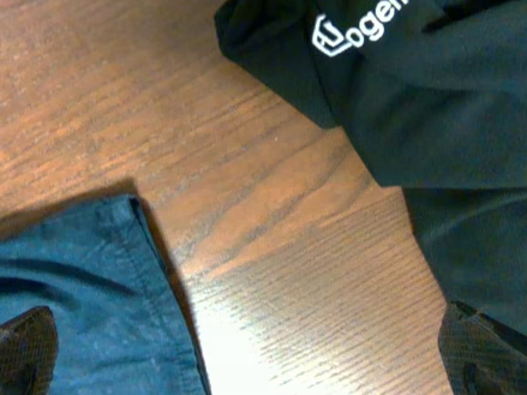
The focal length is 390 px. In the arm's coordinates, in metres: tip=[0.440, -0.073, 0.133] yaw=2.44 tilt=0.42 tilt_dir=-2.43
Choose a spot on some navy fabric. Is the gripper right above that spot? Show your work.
Navy fabric: at (78, 267)
Going straight down, the gripper lands at: (229, 248)
Gap right in the image ≈ -0.090 m
Gap up in the image ≈ -0.011 m
Image right, in the arm's axes = (cos(yaw), sin(yaw)) = (cos(2.44), sin(2.44)) = (-0.764, 0.645)
Image up, in the arm's axes = (-sin(yaw), cos(yaw)) = (-0.645, -0.764)
Move = gap right * image right + gap up * image up = -0.090 * (-0.764, 0.645) + (-0.011) * (-0.645, -0.764) = (0.076, -0.050) m
Target = tip + move = (0.440, -0.073) + (0.076, -0.050) = (0.516, -0.123) m
Length of the move = sqrt(0.076^2 + (-0.050)^2) = 0.091 m
Lined up (within 0.02 m)? 0.091 >= 0.02, so no
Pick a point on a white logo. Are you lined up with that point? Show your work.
White logo: at (333, 43)
Going straight down, the gripper lands at: (229, 248)
Gap right in the image ≈ 0.051 m
Gap up in the image ≈ 0.111 m
Image right, in the arm's axes = (cos(yaw), sin(yaw)) = (cos(2.44), sin(2.44)) = (-0.764, 0.645)
Image up, in the arm's axes = (-sin(yaw), cos(yaw)) = (-0.645, -0.764)
Move = gap right * image right + gap up * image up = 0.051 * (-0.764, 0.645) + 0.111 * (-0.645, -0.764) = (-0.111, -0.052) m
Target = tip + move = (0.440, -0.073) + (-0.111, -0.052) = (0.329, -0.125) m
Length of the move = sqrt((-0.111)^2 + (-0.052)^2) = 0.123 m
Lined up (within 0.02 m)? 0.123 >= 0.02, so no
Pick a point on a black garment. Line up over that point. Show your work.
Black garment: at (477, 93)
Going straight down, the gripper lands at: (229, 248)
Gap right in the image ≈ 0.130 m
Gap up in the image ≈ 0.088 m
Image right, in the arm's axes = (cos(yaw), sin(yaw)) = (cos(2.44), sin(2.44)) = (-0.764, 0.645)
Image up, in the arm's axes = (-sin(yaw), cos(yaw)) = (-0.645, -0.764)
Move = gap right * image right + gap up * image up = 0.130 * (-0.764, 0.645) + 0.088 * (-0.645, -0.764) = (-0.156, 0.017) m
Target = tip + move = (0.440, -0.073) + (-0.156, 0.017) = (0.284, -0.056) m
Length of the move = sqrt((-0.156)^2 + 0.017^2) = 0.157 m
Lined up before moving (within 0.02 m)? 0.157 >= 0.02, so no
